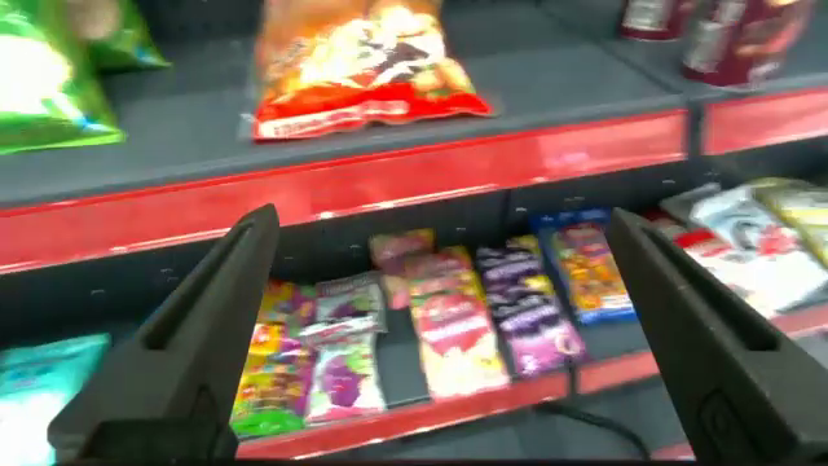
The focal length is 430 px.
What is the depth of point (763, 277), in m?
0.712
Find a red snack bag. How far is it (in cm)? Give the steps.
Pixel: (362, 71)
Edges: (256, 70), (465, 70)
Apparent span = 465 - 256 = 209 px
Physical span ~ 15.6 cm
Distance = focal length * physical span / apparent span = 430 * 15.6 / 209 = 32.1 cm
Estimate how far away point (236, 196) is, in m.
0.282
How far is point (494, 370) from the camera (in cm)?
61.2
